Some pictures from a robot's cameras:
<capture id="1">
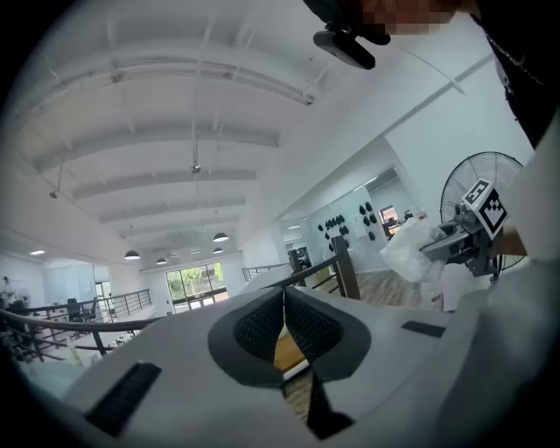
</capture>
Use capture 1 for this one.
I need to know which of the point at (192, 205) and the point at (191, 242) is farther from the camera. point at (191, 242)
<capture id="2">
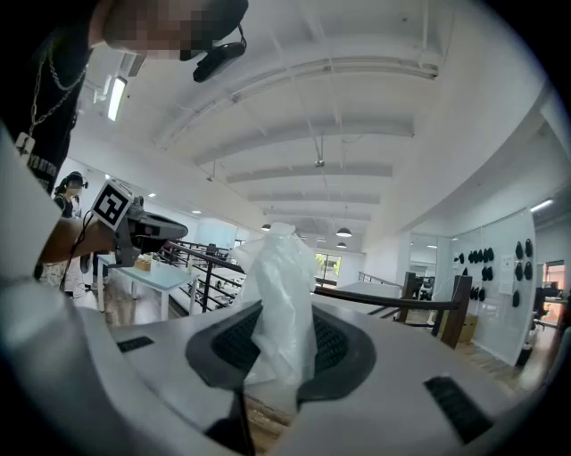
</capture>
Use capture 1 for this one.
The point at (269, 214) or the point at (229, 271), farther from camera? point at (229, 271)
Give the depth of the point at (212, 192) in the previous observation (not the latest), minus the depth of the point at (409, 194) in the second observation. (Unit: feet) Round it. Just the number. 6
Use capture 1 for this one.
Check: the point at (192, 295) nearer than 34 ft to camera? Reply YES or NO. YES
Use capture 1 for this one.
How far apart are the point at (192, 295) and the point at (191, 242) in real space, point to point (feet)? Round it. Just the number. 10
